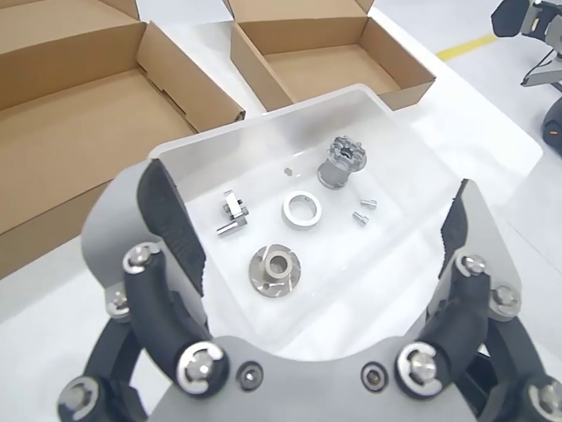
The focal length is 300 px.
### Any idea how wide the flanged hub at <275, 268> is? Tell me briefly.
Width-wise, the flanged hub at <275, 268> comes in at 2.2 inches.

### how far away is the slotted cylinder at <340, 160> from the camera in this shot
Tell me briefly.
The slotted cylinder at <340, 160> sits 15.3 inches from the camera.

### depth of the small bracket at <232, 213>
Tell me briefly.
Measured from the camera, the small bracket at <232, 213> is 13.4 inches away.

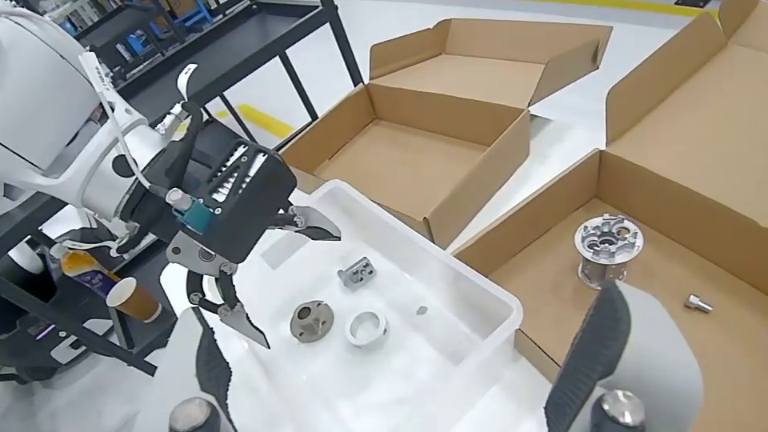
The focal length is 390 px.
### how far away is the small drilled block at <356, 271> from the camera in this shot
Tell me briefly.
The small drilled block at <356, 271> sits 18.7 inches from the camera.

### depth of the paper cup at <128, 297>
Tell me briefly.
Measured from the camera, the paper cup at <128, 297> is 32.7 inches away.

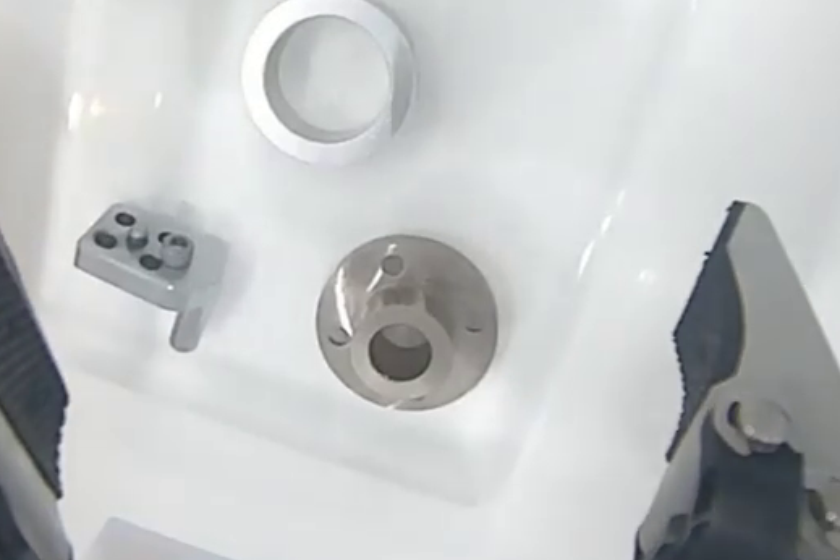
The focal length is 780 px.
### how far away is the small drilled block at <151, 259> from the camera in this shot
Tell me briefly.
The small drilled block at <151, 259> sits 9.3 inches from the camera.

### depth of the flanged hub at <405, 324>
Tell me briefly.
Measured from the camera, the flanged hub at <405, 324> is 8.9 inches away.

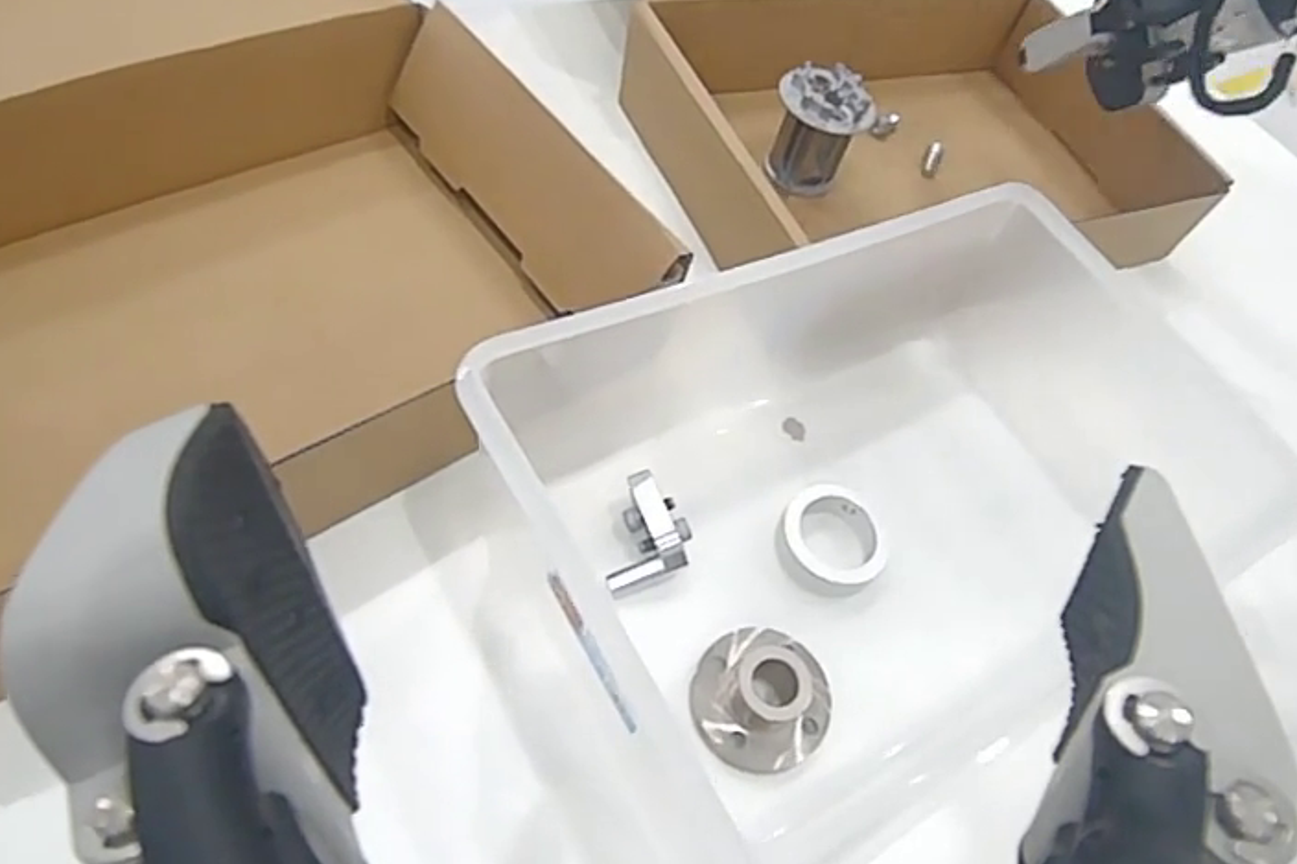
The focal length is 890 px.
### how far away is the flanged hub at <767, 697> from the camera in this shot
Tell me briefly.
The flanged hub at <767, 697> sits 13.7 inches from the camera.

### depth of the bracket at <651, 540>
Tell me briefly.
Measured from the camera, the bracket at <651, 540> is 14.5 inches away.

